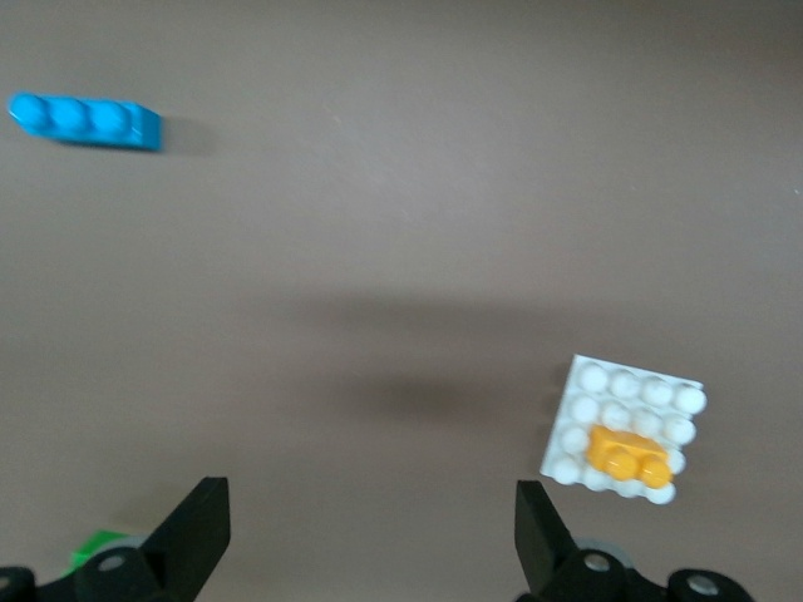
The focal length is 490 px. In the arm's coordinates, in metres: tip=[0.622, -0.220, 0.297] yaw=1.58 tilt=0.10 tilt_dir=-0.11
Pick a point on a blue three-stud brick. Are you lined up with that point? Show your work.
Blue three-stud brick: at (95, 122)
Where the gripper would land: (398, 312)
Gap right in the picture ≈ -0.234 m
Gap up in the picture ≈ 0.168 m
Picture right, in the arm's axes = (cos(yaw), sin(yaw)) = (cos(1.58), sin(1.58)) = (-0.009, 1.000)
Picture up, in the arm's axes = (-sin(yaw), cos(yaw)) = (-1.000, -0.009)
Move = gap right × picture right + gap up × picture up = -0.234 × (-0.009, 1.000) + 0.168 × (-1.000, -0.009) = (-0.166, -0.236) m
Goal = tip + move = (0.622, -0.220) + (-0.166, -0.236) = (0.456, -0.456) m
Distance to move = √((-0.166)² + (-0.236)²) = 0.289 m
Lined up (within 0.02 m)? 0.289 ≥ 0.02, so no
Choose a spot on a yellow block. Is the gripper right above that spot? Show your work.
Yellow block: at (629, 457)
Where the gripper would land: (398, 312)
Gap right in the picture ≈ 0.205 m
Gap up in the picture ≈ -0.125 m
Picture right, in the arm's axes = (cos(yaw), sin(yaw)) = (cos(1.58), sin(1.58)) = (-0.009, 1.000)
Picture up, in the arm's axes = (-sin(yaw), cos(yaw)) = (-1.000, -0.009)
Move = gap right × picture right + gap up × picture up = 0.205 × (-0.009, 1.000) + (-0.125) × (-1.000, -0.009) = (0.123, 0.206) m
Goal = tip + move = (0.622, -0.220) + (0.123, 0.206) = (0.745, -0.014) m
Distance to move = √(0.123² + 0.206²) = 0.240 m
Lined up (within 0.02 m)? 0.240 ≥ 0.02, so no
